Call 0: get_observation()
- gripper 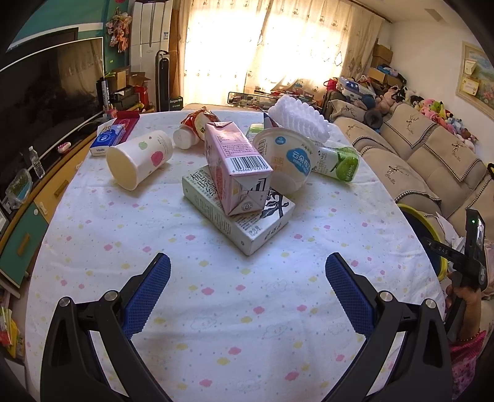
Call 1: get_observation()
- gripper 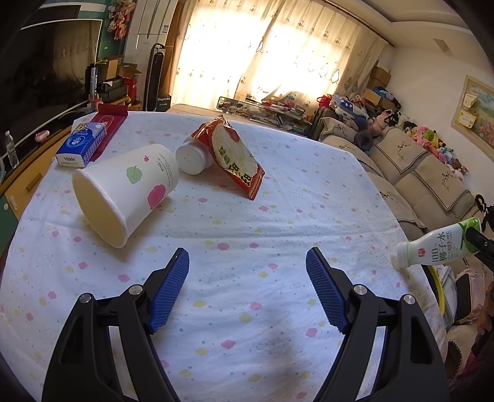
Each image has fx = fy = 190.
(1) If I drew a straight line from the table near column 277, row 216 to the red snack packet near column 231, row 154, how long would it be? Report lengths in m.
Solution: 0.093m.
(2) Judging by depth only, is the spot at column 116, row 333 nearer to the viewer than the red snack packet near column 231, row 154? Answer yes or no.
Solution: Yes.
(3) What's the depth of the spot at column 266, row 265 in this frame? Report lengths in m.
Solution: 0.162m.
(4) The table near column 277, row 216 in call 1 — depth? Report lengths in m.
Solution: 0.214m.
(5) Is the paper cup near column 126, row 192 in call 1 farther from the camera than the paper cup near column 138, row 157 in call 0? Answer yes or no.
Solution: No.
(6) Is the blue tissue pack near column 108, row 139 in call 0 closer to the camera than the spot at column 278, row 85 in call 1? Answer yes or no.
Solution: Yes.
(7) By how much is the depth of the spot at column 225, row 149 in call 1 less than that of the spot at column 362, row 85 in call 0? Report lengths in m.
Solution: 1.683m.
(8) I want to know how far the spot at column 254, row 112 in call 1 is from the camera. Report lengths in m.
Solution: 2.272m.
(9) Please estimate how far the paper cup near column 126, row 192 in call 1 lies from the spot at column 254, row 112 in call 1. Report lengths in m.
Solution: 2.471m.
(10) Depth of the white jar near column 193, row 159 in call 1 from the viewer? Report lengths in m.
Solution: 0.206m.
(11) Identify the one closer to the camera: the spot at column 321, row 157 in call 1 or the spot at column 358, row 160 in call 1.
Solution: The spot at column 321, row 157 in call 1.
